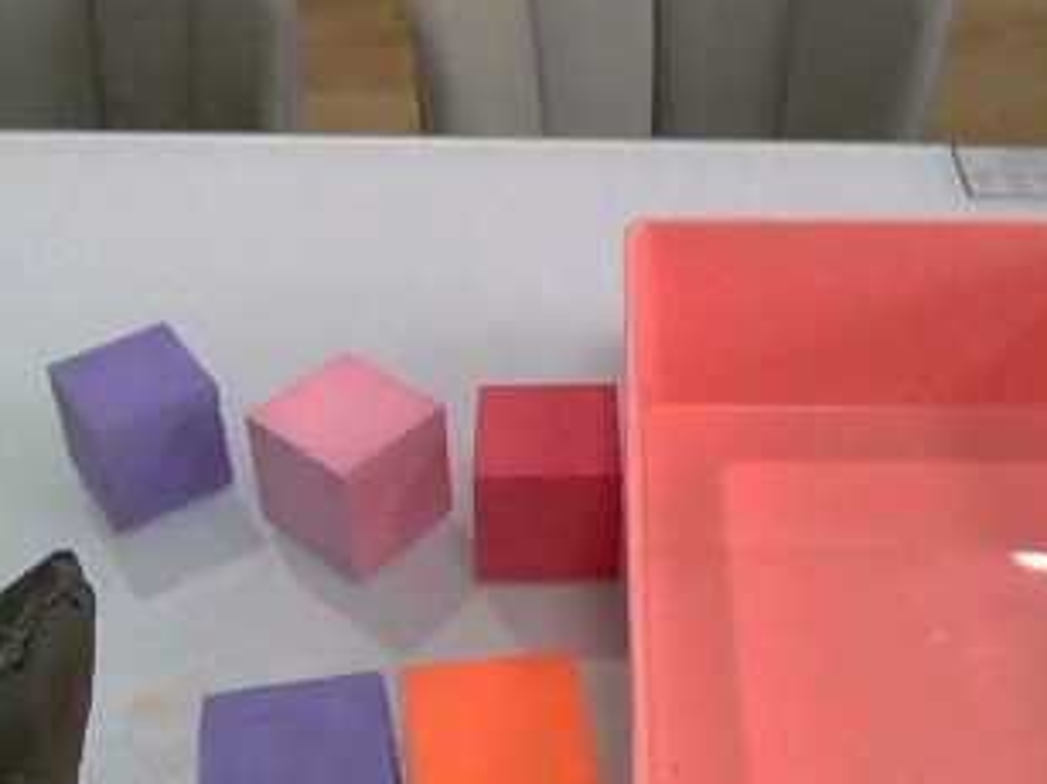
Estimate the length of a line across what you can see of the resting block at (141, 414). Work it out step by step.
True size ≈ 7.8 cm
Edge pixels: (113, 343), (177, 505)
Size in the image = √((177 - 113)² + (505 - 343)²) = 174 px
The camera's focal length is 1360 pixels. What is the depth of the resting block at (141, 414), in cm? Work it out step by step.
Depth = focal length × true size / size in the image = 1360 × 7.8 / 174 = 61.0 cm
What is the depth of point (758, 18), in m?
1.171
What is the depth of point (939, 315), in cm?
64.0
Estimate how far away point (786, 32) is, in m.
1.176
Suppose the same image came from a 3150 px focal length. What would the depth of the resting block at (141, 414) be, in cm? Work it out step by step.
Depth = focal length × true size / size in the image = 3150 × 7.8 / 174 = 141.2 cm
